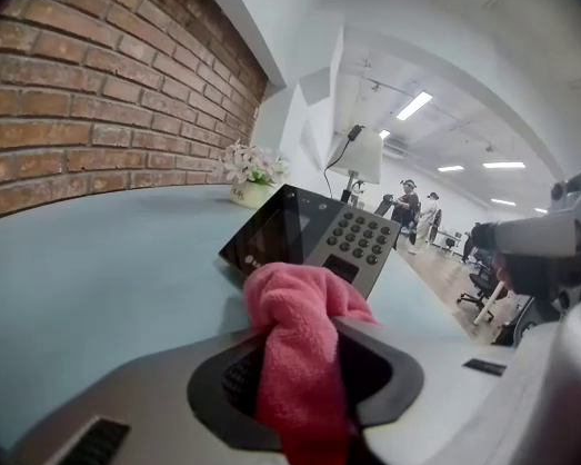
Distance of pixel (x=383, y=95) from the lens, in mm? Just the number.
2492
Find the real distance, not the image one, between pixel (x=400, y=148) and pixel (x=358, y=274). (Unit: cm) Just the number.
576.3
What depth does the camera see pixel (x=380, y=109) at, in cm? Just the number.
302.7
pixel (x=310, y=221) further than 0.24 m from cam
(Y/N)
N
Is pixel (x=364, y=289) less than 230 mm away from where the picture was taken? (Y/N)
Y
